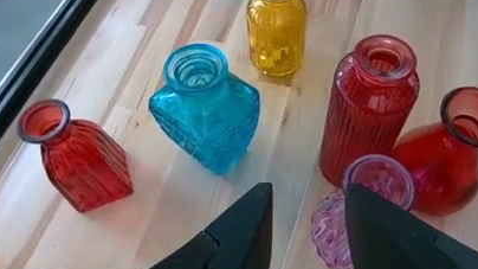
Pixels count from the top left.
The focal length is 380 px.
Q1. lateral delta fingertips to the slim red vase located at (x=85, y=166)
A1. Left: 0.166 m.

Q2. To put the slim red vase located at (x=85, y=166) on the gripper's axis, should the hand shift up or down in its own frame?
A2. Down.

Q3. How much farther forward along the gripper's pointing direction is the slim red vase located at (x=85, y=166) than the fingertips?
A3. 0.181 m.

